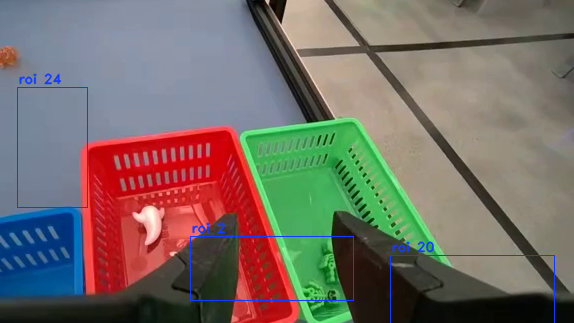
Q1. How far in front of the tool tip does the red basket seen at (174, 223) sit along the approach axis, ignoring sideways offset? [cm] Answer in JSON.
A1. {"answer_cm": 14.1}

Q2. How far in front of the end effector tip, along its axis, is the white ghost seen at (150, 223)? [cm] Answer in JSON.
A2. {"answer_cm": 12.7}

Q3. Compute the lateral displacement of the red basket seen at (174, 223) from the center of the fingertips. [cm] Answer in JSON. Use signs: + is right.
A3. {"right_cm": -7.4}

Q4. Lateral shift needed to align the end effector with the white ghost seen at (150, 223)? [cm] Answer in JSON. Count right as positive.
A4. {"right_cm": -8.9}

